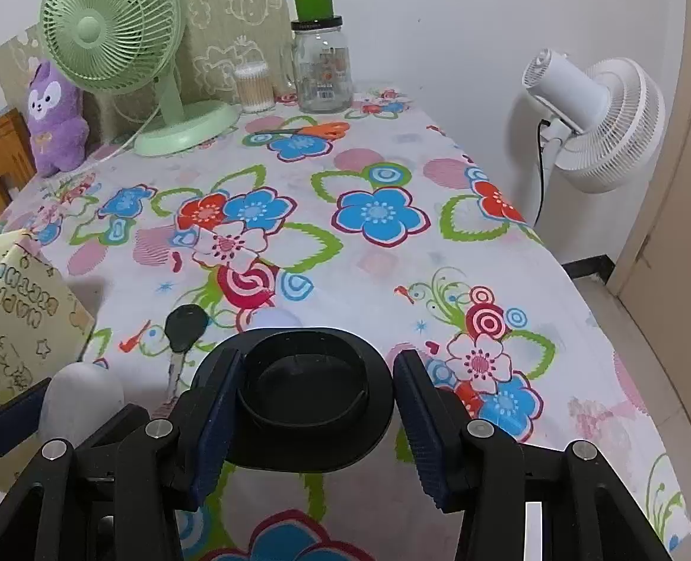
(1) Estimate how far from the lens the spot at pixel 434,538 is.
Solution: 135mm.
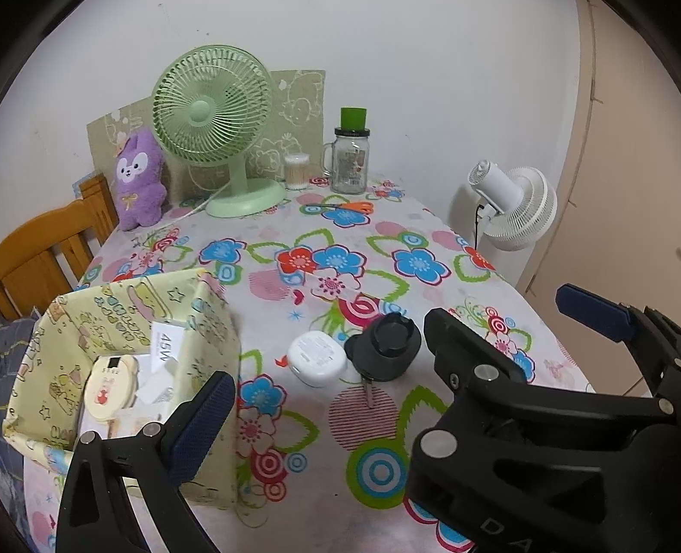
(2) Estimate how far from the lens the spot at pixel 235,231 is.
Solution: 419mm.
